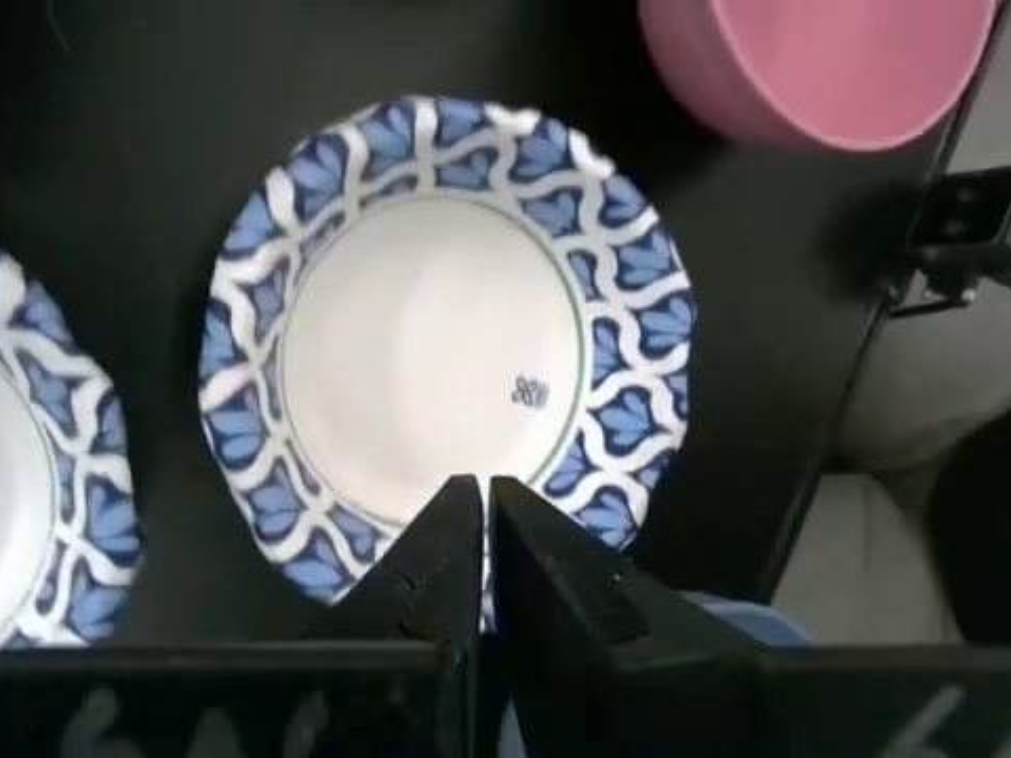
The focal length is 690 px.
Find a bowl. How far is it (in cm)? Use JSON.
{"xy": [835, 74], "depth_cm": 29.7}
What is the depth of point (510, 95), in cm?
27.4
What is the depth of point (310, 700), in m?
0.036
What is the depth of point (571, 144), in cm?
23.6
